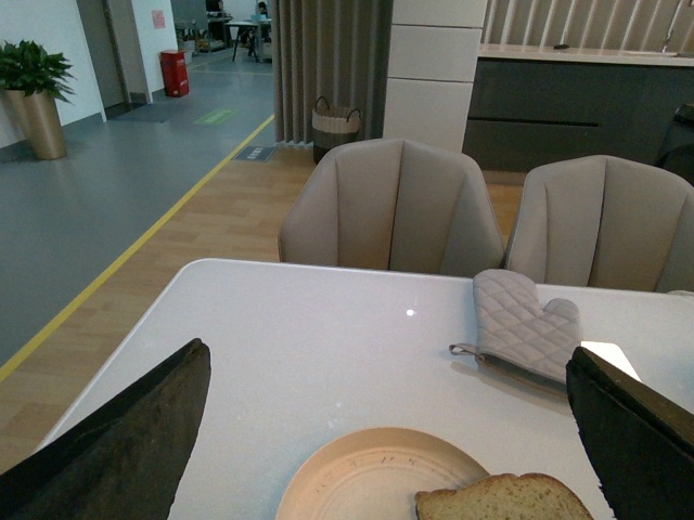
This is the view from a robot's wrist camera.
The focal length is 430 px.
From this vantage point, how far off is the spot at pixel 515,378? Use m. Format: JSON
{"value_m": 0.560}

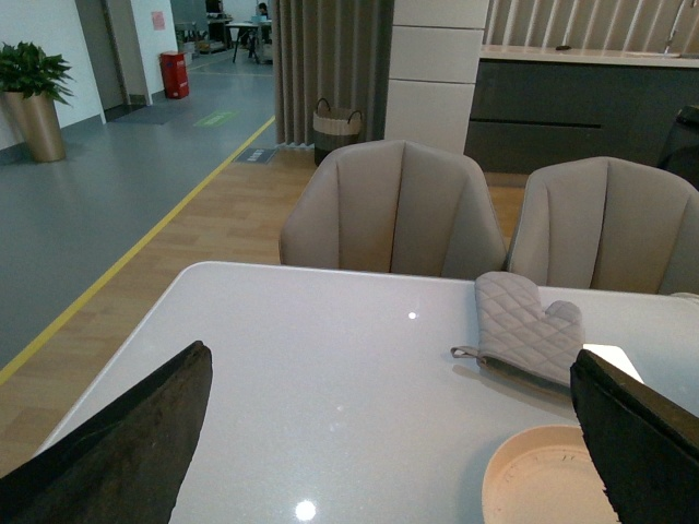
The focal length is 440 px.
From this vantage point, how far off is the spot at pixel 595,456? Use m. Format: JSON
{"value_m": 0.091}

